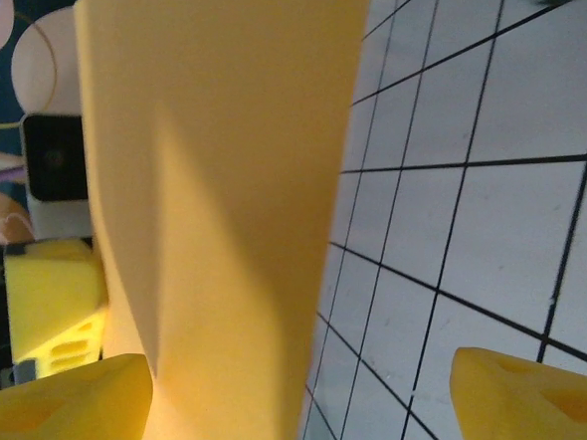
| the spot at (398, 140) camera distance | 42 cm |
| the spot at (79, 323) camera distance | 11 cm |
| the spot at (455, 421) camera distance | 26 cm |
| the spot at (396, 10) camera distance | 49 cm |
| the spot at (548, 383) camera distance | 7 cm |
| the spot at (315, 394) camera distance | 50 cm |
